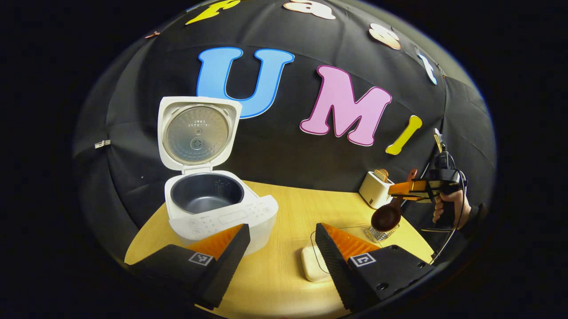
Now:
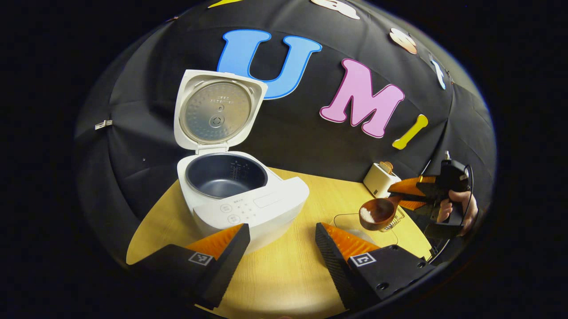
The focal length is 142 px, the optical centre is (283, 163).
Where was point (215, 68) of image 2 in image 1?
[195, 89]
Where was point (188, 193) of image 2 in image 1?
[172, 209]
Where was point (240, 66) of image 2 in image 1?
[217, 85]
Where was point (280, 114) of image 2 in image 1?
[260, 132]
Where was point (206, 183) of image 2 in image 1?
[193, 200]
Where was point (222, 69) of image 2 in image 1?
[200, 90]
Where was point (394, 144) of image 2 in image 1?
[387, 150]
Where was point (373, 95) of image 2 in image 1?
[356, 101]
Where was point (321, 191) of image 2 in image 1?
[311, 204]
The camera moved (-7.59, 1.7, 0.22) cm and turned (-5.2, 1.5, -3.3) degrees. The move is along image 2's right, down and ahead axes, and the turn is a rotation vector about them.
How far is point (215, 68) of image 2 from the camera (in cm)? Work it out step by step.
Match in image 1: (195, 89)
Lens distortion: too large to triangulate
Depth by eye ≈ 33.2 cm
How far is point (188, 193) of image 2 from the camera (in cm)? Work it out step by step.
Match in image 1: (172, 209)
Lens distortion: too large to triangulate
Depth by eye ≈ 22.3 cm
